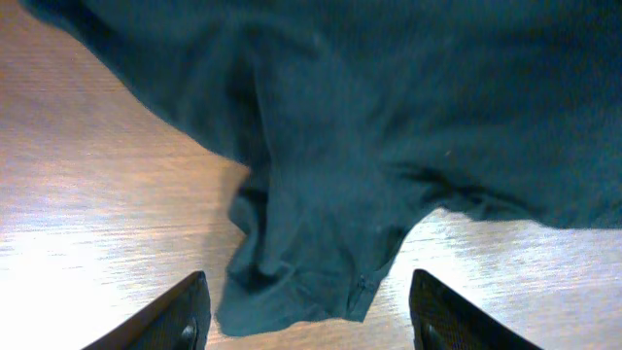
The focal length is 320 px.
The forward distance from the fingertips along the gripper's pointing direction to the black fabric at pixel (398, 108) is 9.0 cm.
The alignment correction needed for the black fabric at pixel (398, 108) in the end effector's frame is 4.5 cm right and 3.2 cm up.
